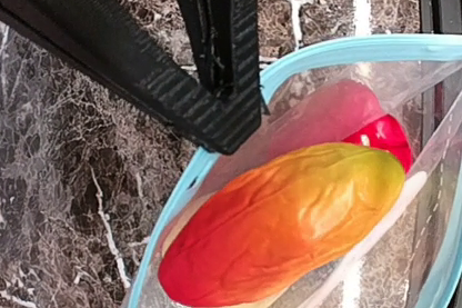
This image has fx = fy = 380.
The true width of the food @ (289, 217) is 1.8 in.
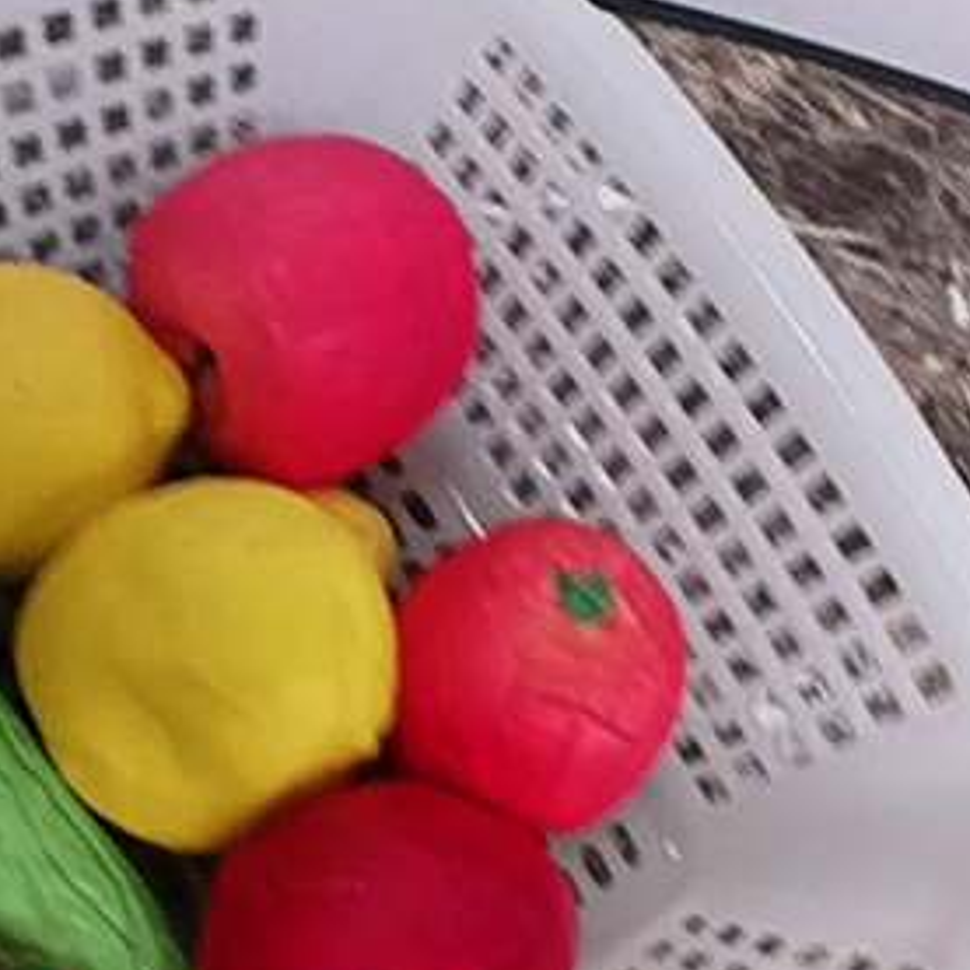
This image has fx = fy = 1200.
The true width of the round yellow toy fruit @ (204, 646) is 2.7 in.
